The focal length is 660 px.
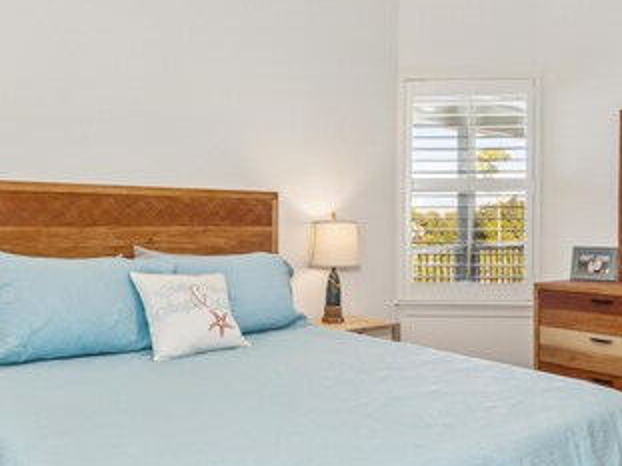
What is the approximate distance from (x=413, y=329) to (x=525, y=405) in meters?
2.48

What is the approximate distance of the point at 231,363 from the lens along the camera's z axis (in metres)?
2.29

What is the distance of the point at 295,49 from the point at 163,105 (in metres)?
0.90

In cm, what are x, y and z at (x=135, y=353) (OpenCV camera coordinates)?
(-64, 44, 248)

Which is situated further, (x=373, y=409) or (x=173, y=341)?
(x=173, y=341)

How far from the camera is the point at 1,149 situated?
285cm

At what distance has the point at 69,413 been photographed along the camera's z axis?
173 cm

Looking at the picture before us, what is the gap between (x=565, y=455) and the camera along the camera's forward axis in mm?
1508

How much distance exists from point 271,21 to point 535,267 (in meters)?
2.18

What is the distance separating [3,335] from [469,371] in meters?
1.54

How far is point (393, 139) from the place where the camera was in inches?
164

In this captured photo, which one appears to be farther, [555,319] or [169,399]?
[555,319]

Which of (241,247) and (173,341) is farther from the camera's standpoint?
(241,247)

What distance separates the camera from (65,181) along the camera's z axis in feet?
9.81

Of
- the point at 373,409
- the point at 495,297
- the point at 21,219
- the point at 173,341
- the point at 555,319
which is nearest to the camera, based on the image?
the point at 373,409

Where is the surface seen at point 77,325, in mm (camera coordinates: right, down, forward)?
(-807, 320, 2366)

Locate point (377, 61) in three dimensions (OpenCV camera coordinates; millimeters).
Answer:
(423, -1084, 4101)

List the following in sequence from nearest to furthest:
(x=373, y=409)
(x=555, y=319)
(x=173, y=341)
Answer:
(x=373, y=409) → (x=173, y=341) → (x=555, y=319)

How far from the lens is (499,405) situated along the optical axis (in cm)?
170

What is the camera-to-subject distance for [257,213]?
356 cm

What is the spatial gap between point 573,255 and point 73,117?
2.77 metres

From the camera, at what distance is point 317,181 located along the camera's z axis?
384 centimetres

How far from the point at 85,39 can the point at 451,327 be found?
2.63m
